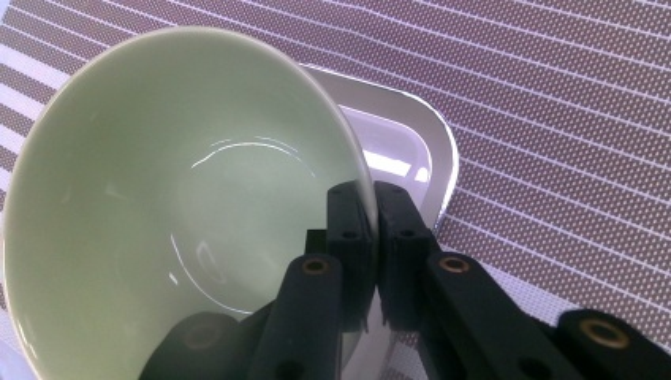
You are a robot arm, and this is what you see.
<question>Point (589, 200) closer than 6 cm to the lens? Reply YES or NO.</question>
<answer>NO.</answer>
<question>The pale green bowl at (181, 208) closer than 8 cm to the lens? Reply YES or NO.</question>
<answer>NO.</answer>
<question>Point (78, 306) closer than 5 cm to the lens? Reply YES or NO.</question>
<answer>NO.</answer>
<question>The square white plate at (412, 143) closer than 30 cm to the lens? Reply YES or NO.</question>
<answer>YES.</answer>
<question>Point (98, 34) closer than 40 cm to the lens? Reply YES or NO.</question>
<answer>YES.</answer>
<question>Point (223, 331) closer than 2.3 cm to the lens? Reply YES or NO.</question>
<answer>NO.</answer>
